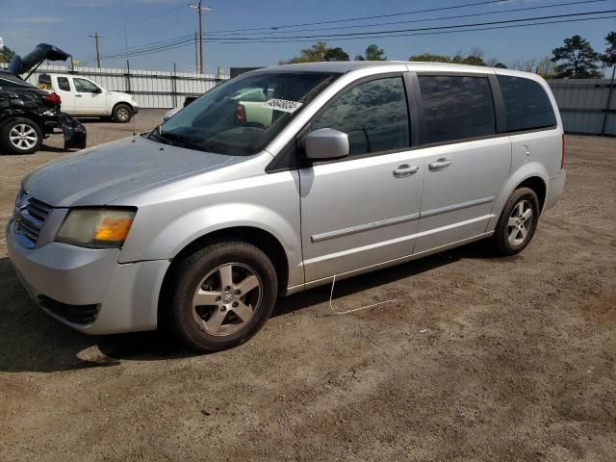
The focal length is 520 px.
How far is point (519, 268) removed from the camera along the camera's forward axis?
4.96m

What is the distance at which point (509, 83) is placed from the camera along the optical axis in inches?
190

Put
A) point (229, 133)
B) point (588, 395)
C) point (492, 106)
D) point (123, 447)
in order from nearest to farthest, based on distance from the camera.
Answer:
point (123, 447), point (588, 395), point (229, 133), point (492, 106)

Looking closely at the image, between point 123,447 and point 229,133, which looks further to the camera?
point 229,133

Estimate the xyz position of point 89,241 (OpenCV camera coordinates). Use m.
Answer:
(-1.17, 0.05, 2.81)

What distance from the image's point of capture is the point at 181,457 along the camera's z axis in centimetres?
239

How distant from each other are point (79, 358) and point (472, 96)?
11.9ft

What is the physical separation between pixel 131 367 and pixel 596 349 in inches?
117

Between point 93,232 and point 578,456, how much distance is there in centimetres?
267

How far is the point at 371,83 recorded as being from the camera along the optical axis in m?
3.78

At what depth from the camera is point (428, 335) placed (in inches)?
142

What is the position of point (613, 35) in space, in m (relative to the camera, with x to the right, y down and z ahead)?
(28.57, -18.31, 49.06)

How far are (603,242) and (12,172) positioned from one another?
8.94m

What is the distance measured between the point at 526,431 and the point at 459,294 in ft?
5.79

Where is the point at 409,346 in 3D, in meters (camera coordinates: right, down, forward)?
(0.67, 0.76, 3.45)

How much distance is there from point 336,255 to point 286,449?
151cm

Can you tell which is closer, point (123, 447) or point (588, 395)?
point (123, 447)

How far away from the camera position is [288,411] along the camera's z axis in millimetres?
2736

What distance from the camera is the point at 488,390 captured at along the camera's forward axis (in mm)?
2980

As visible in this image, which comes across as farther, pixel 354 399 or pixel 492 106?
pixel 492 106

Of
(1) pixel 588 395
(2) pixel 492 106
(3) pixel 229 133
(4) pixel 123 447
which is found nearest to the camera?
(4) pixel 123 447

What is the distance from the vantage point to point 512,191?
15.9 ft

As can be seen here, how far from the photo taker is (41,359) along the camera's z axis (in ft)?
10.3
